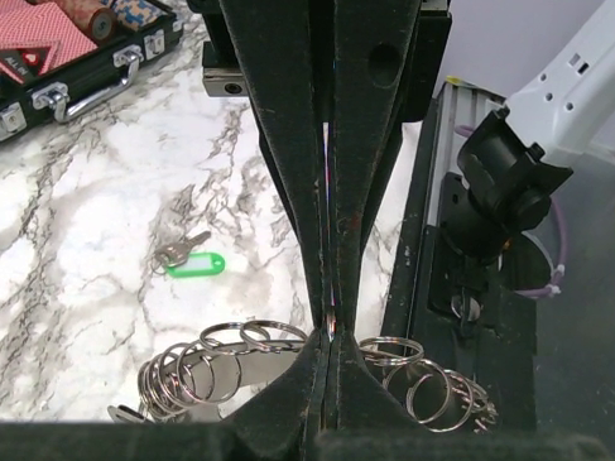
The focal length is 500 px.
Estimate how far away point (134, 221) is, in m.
0.43
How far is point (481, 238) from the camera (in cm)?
48.4
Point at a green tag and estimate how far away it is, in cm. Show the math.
Location: (203, 263)
Endpoints: (165, 267), (225, 262)
Apparent size = √((225 − 165)² + (267 − 262)²) = 60 px
Actual size ≈ 4.8 cm
Depth = focal length × actual size ÷ apparent size = 500 × 4.8 ÷ 60 = 40.0 cm
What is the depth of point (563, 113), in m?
0.37
